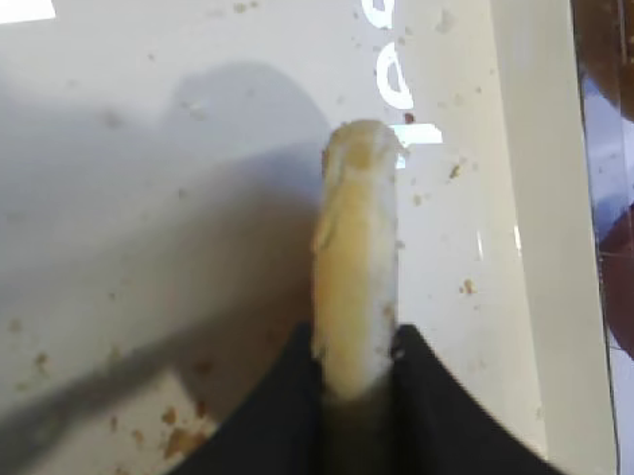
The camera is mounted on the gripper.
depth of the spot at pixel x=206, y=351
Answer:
6.1 in
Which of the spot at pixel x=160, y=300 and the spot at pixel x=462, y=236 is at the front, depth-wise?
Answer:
the spot at pixel x=160, y=300
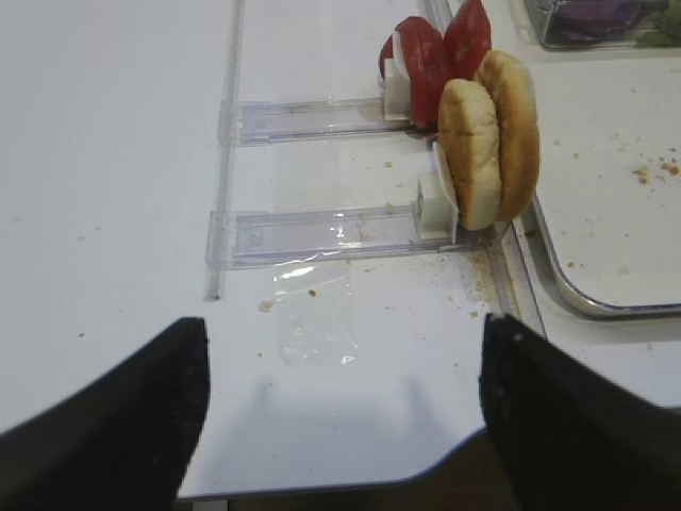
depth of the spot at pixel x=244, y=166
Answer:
14.3 in
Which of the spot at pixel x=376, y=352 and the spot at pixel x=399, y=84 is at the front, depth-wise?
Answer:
the spot at pixel x=376, y=352
